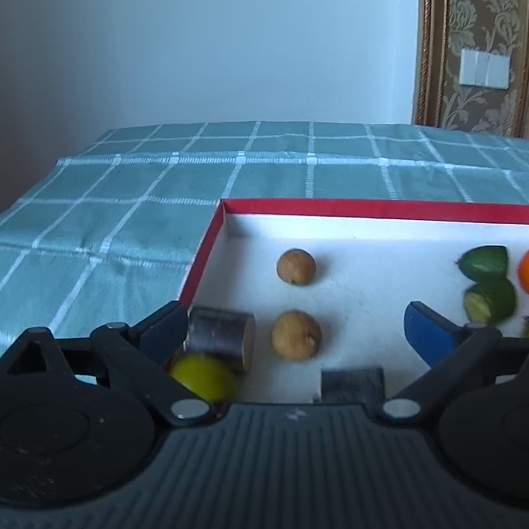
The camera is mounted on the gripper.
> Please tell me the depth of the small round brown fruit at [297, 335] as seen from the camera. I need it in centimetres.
Approx. 18.6 centimetres
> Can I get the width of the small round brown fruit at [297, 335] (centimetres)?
Approx. 2.7 centimetres
